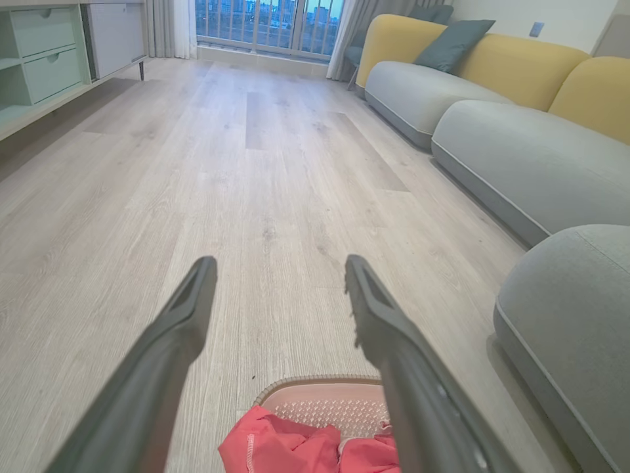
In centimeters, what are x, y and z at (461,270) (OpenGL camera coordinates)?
(46.6, -10.7, -106.1)

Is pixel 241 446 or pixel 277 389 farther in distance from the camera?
pixel 277 389

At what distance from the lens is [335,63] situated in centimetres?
362.3

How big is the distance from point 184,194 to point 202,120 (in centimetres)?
86.4

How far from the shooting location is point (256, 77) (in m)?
3.132

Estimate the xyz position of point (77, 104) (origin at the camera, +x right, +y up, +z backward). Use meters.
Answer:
(-1.354, 0.757, -1.676)

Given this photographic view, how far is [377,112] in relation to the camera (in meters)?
2.658

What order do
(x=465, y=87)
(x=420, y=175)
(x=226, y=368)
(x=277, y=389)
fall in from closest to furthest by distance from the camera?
(x=277, y=389) → (x=226, y=368) → (x=420, y=175) → (x=465, y=87)

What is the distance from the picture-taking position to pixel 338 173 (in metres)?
1.523

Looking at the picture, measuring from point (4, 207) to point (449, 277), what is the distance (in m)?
1.376

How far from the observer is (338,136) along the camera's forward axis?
6.570 ft

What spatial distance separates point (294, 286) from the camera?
2.819 ft

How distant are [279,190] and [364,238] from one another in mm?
407

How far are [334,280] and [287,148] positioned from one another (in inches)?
39.14

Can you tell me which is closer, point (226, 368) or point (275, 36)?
point (226, 368)

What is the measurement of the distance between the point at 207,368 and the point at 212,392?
0.167 feet

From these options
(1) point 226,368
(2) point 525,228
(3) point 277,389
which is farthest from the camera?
(2) point 525,228

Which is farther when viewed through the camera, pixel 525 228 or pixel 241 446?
pixel 525 228

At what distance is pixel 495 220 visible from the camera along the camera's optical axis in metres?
1.397

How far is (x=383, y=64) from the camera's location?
8.551 feet

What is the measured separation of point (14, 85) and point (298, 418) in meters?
1.374

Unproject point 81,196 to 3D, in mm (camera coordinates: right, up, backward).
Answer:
(-779, 134, -995)

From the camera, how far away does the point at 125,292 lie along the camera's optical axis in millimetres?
730
